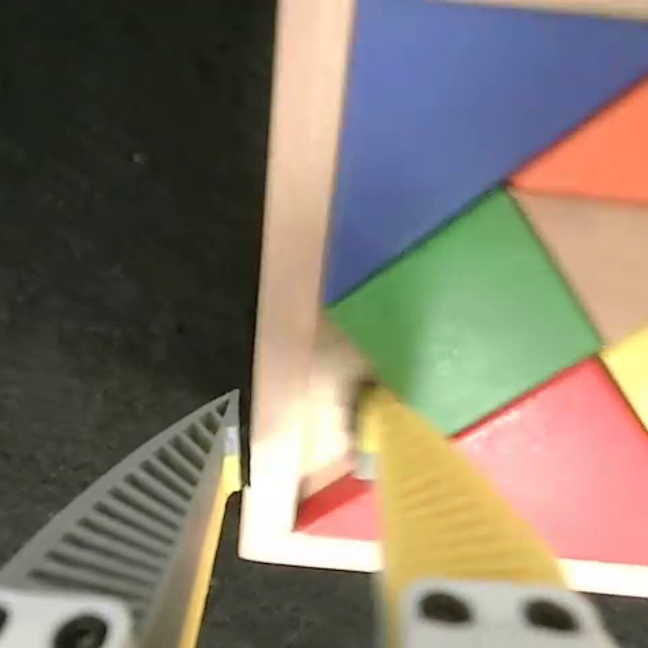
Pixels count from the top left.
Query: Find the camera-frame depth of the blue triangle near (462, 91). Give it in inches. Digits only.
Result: 3.6
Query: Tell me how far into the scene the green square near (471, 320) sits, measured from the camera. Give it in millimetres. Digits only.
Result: 107
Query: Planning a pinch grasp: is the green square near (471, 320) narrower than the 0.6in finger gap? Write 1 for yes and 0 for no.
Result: 0
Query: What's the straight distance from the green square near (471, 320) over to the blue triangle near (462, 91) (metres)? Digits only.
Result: 0.038
